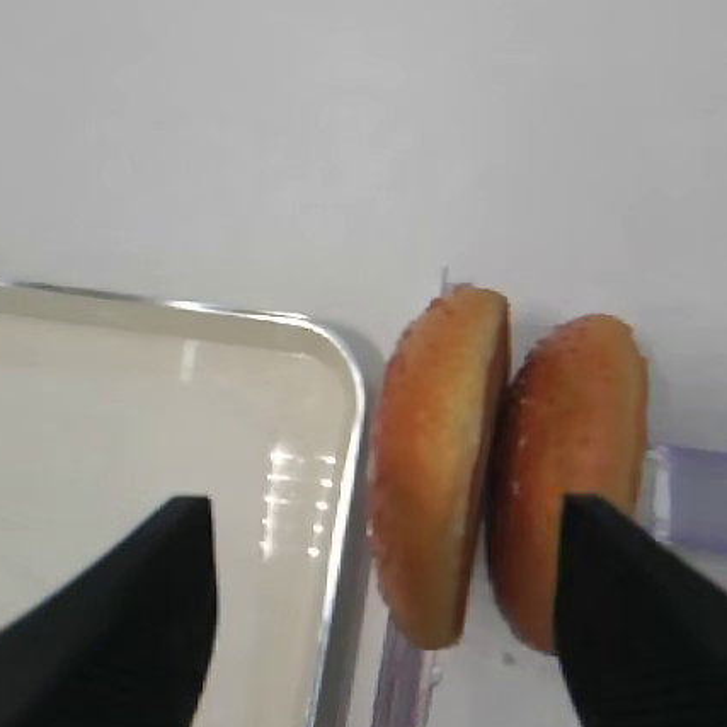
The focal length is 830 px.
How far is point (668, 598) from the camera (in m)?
0.09
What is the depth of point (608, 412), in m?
0.19
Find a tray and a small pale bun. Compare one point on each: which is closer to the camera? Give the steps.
Tray: pixel (21, 421), depth: about 30.8 cm
Small pale bun: pixel (445, 378), depth: about 18.2 cm
Depths: 18.2 < 30.8
Closer: small pale bun
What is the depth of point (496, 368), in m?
0.20
